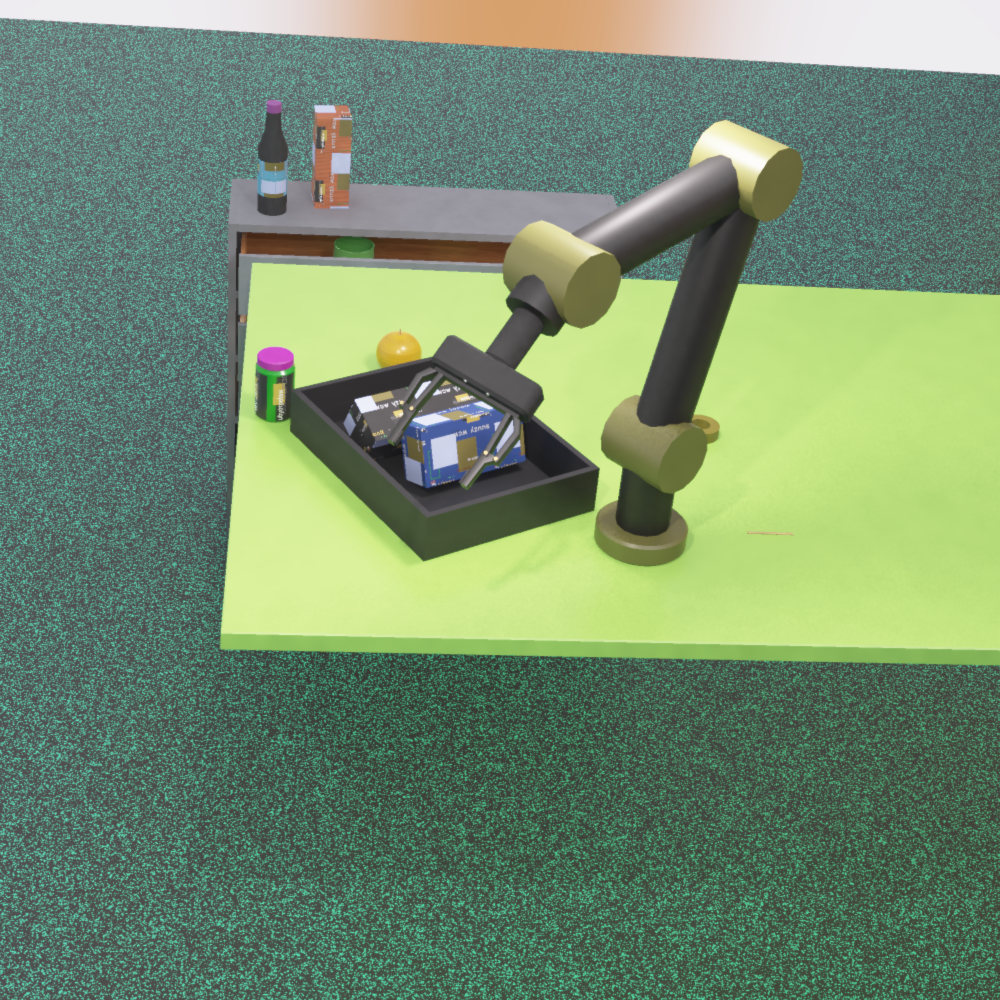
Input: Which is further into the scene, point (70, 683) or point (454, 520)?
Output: Point (70, 683).
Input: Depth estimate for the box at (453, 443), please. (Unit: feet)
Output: Around 9.0 feet.
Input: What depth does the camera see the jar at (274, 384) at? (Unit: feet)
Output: Around 9.4 feet.
